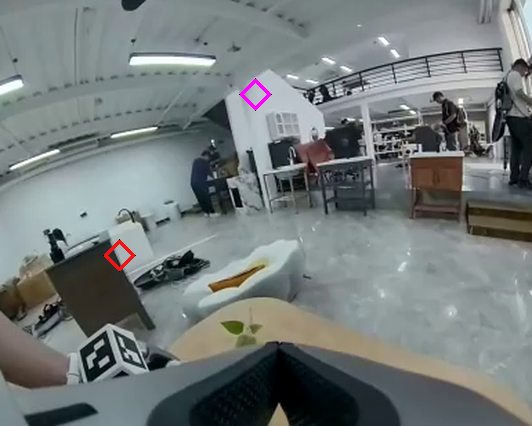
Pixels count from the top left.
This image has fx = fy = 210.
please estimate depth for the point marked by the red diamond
Around 2.85m.
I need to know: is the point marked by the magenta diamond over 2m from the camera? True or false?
True.
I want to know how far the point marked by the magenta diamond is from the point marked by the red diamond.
Around 4.08m.
